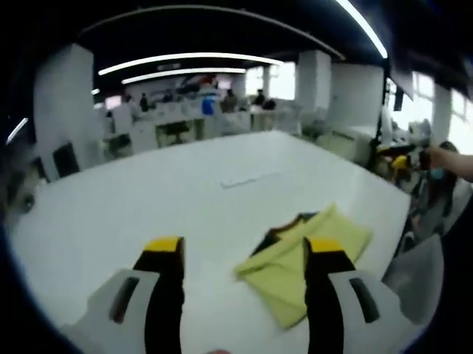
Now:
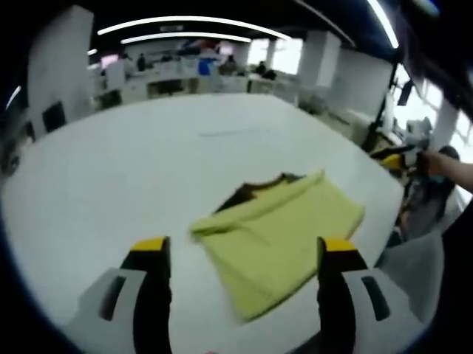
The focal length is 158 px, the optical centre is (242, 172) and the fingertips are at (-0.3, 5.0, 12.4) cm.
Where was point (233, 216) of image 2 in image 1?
[266, 256]
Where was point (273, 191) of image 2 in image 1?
[294, 231]
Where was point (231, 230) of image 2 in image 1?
[266, 267]
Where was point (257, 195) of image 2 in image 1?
[282, 237]
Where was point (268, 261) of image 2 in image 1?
[297, 286]
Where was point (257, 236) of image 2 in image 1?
[287, 268]
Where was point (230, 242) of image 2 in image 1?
[267, 276]
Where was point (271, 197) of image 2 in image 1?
[293, 236]
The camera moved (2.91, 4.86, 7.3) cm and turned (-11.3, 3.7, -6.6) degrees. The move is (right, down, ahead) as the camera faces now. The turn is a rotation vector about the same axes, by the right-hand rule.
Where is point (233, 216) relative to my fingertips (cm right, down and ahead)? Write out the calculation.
Match in image 1: (266, 256)
Lens distortion: too large to triangulate
Estimated depth ≈ 26.7 cm
Right of the camera ≈ -1.6 cm
Down from the camera ≈ 7.6 cm
From the fingertips = (right, down, depth) - fingertips = (-1.6, 7.6, 26.7) - (-0.3, 5.0, 12.4) = (-1.3, 2.6, 14.3) cm
Between the fingers? no
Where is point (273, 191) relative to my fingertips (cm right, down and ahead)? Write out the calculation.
Match in image 1: (294, 231)
Lens distortion: too large to triangulate
Estimated depth ≈ 33.4 cm
Right of the camera = (x - centre x) · depth / focal length = (273 - 242) · 33.4 / 158 = 6.6 cm
Down from the camera = (y - centre y) · depth / focal length = (191 - 172) · 33.4 / 158 = 4.0 cm
From the fingertips = (right, down, depth) - fingertips = (6.6, 4.0, 33.4) - (-0.3, 5.0, 12.4) = (6.9, -1.0, 21.0) cm
Between the fingers? no
